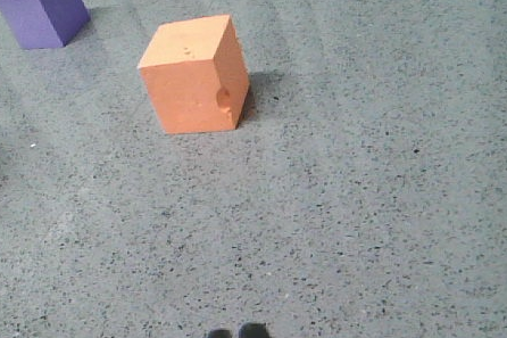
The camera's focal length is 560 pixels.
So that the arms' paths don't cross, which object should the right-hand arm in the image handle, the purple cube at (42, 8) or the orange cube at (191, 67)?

the orange cube

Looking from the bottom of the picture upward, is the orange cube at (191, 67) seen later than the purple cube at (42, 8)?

no

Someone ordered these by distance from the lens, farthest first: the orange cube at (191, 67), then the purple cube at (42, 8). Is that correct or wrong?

wrong

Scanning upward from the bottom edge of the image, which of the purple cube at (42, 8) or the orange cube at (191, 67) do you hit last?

the purple cube

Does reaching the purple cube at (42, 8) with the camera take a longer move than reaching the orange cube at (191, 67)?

yes

